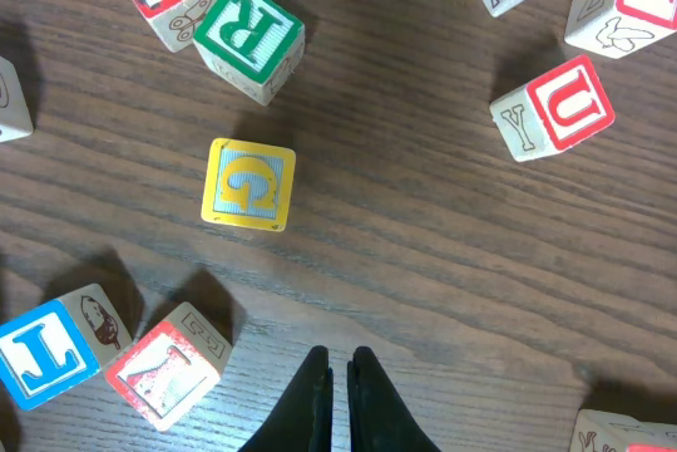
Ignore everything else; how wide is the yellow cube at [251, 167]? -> 0.030 m
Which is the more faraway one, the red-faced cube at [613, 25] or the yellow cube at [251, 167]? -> The red-faced cube
